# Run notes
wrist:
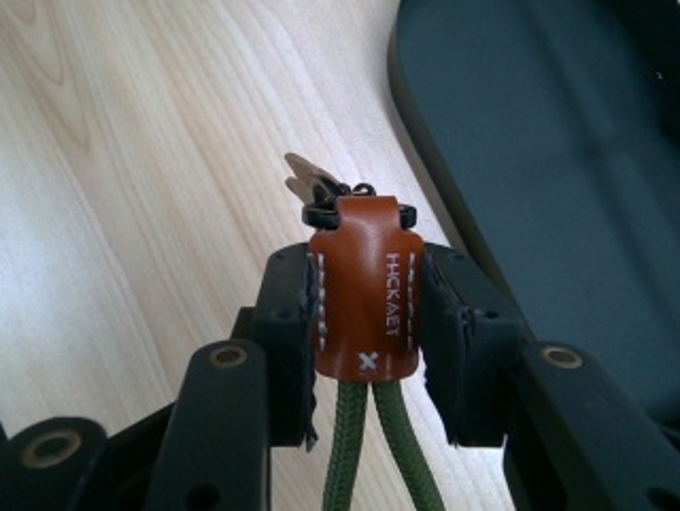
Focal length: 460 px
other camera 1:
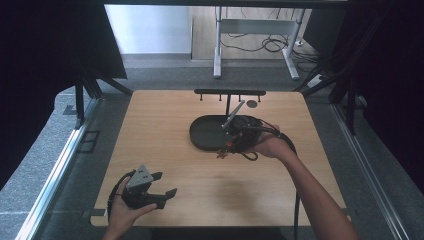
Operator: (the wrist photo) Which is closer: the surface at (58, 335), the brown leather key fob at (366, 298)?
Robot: The brown leather key fob at (366, 298)
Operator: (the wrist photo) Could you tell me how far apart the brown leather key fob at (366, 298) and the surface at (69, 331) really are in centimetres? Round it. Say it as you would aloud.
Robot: Twenty-two centimetres
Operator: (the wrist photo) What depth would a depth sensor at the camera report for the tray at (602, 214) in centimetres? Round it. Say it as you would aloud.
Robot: Twenty-seven centimetres
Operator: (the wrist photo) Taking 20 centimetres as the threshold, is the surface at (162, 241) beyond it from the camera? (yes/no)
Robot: Yes
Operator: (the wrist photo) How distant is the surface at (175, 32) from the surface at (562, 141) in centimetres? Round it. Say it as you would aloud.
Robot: Twenty-three centimetres
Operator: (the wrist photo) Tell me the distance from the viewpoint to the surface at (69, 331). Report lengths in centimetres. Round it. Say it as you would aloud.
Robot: Twenty-four centimetres
